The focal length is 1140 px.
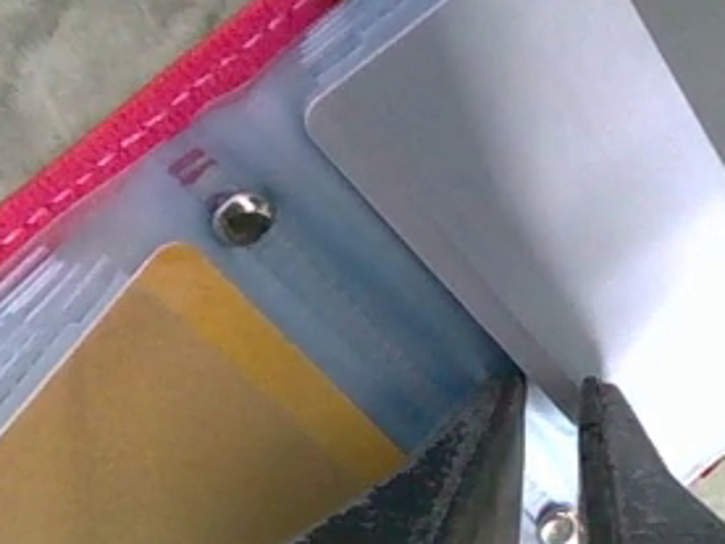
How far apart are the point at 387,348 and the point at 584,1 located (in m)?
0.045

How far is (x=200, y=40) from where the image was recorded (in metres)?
0.118

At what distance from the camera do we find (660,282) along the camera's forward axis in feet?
0.460

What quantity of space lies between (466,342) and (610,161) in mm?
28

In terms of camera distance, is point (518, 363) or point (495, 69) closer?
point (495, 69)

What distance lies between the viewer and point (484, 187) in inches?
4.94

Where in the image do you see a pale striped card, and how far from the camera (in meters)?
(637, 158), 0.129 meters

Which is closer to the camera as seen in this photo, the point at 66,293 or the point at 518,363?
the point at 66,293

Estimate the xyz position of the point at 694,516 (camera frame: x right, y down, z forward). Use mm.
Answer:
(28, 21, 93)

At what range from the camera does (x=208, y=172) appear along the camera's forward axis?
0.395 ft

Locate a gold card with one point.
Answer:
(140,445)

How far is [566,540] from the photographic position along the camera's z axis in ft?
0.520

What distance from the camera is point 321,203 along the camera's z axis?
12.4cm

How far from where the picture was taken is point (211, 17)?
0.117 m

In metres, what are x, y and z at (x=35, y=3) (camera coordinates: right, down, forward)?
(-0.029, -0.024, 0.111)

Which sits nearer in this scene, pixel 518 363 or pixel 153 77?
pixel 153 77

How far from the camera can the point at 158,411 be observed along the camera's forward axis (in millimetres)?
116

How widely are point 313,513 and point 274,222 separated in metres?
0.033
